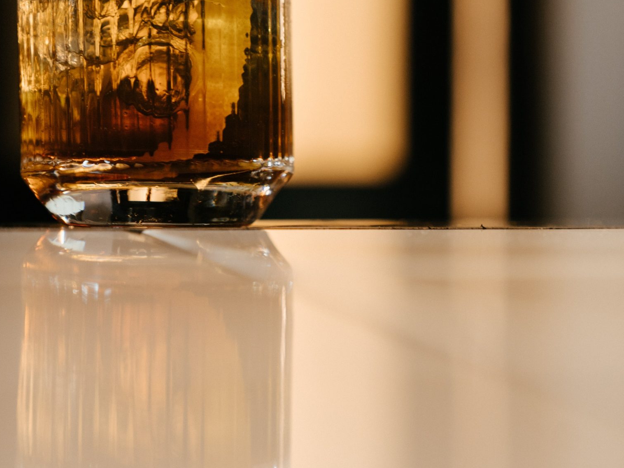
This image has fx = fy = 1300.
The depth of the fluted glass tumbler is 383 millimeters.
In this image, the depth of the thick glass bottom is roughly 375 millimeters.
